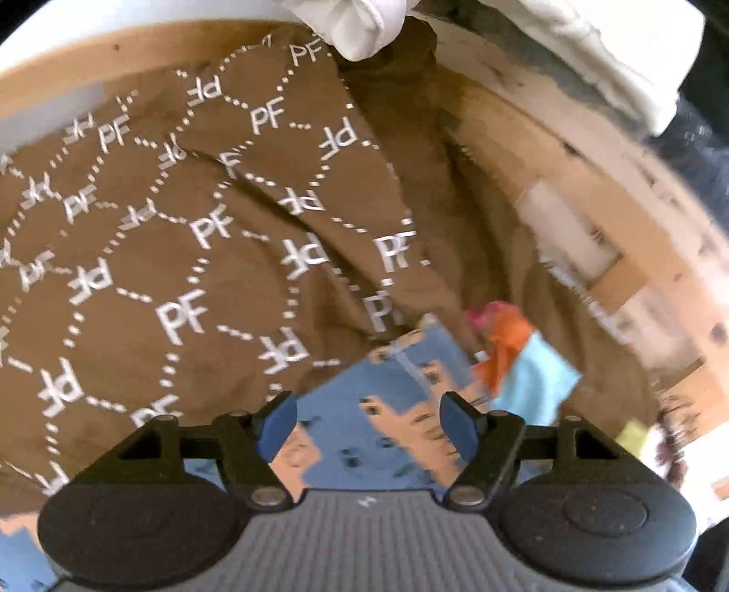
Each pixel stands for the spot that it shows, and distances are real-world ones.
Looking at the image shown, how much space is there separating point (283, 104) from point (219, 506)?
29.1 centimetres

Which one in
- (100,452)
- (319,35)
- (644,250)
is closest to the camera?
(100,452)

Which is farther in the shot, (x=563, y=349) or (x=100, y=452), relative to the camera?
(x=563, y=349)

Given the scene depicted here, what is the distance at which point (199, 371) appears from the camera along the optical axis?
0.641 feet

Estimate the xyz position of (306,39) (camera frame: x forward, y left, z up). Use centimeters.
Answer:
(23.4, 5.8, 25.9)

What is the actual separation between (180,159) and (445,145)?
268 mm

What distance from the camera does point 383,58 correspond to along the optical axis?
10.41 inches

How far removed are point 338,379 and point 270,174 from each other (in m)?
0.158

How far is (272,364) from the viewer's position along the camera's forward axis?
224 millimetres

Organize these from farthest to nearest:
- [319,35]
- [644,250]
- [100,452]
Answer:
[644,250] → [319,35] → [100,452]

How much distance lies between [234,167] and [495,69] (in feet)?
1.115

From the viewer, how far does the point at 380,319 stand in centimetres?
23.4

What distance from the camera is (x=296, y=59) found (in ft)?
0.765

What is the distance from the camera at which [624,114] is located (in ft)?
0.777

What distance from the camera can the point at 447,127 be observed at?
1.251ft

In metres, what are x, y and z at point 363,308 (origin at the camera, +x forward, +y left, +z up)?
(0.232, 0.004, 0.005)

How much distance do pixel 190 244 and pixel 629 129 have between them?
43.7 cm

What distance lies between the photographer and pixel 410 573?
4.1 cm

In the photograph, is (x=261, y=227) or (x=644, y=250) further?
(x=644, y=250)

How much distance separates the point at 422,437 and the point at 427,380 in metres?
0.040

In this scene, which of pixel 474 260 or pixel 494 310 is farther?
pixel 474 260

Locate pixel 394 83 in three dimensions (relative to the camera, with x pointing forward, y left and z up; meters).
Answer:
(0.280, -0.025, 0.234)

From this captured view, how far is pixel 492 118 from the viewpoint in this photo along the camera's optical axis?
343mm
